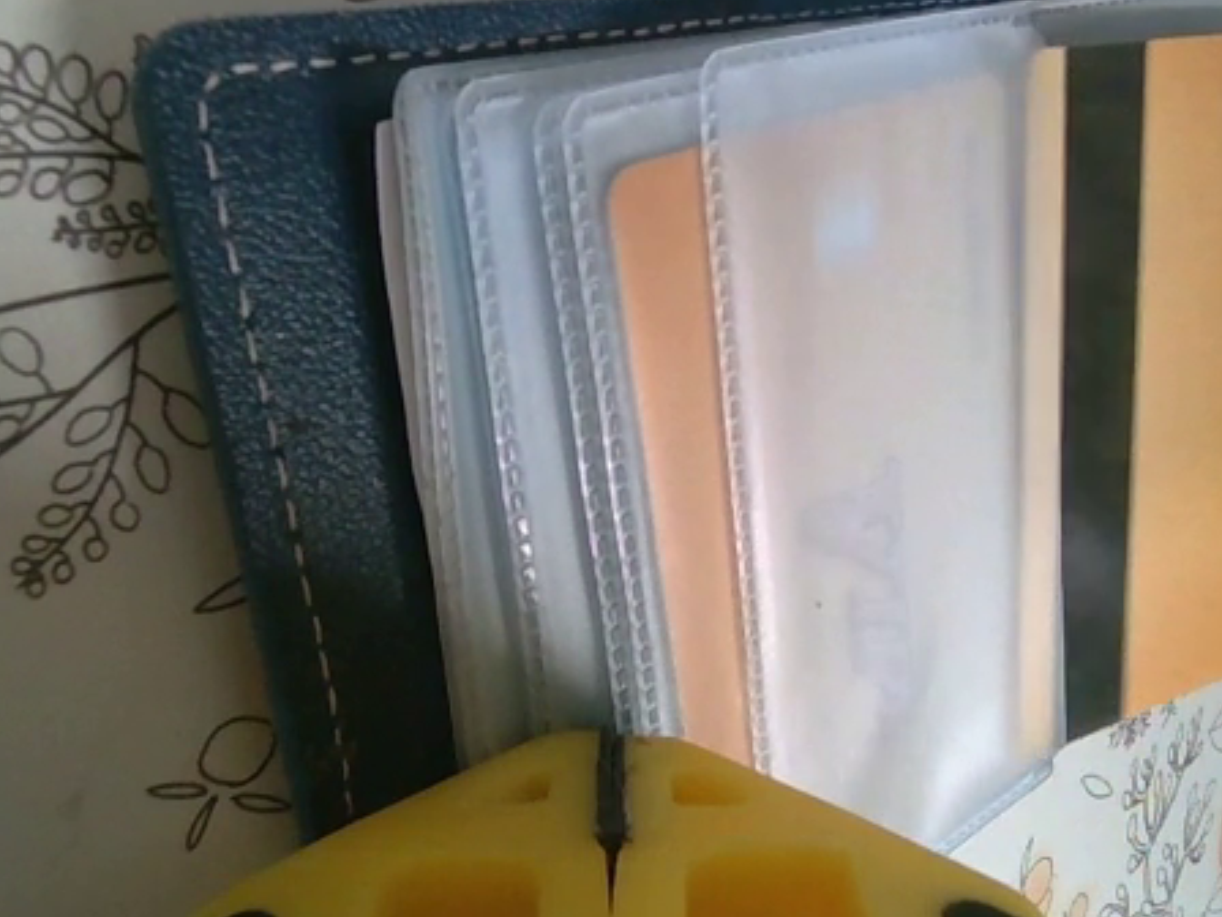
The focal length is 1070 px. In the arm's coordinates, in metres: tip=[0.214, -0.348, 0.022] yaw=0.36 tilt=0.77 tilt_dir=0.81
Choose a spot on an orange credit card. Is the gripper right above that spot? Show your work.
Orange credit card: at (1220, 372)
Where the gripper would land: (549, 756)
Gap right in the picture: about 0.088 m
Gap up in the picture: about 0.030 m
Picture right, in the arm's axes = (cos(yaw), sin(yaw)) = (cos(0.36), sin(0.36)) = (0.936, 0.352)
Picture up, in the arm's axes = (-sin(yaw), cos(yaw)) = (-0.352, 0.936)
Move = gap right * picture right + gap up * picture up = 0.088 * (0.936, 0.352) + 0.030 * (-0.352, 0.936) = (0.072, 0.059) m
Goal = tip + move = (0.214, -0.348) + (0.072, 0.059) = (0.286, -0.289) m
Distance to move = sqrt(0.072^2 + 0.059^2) = 0.093 m
Lined up (within 0.02 m)? 0.093 >= 0.02, so no
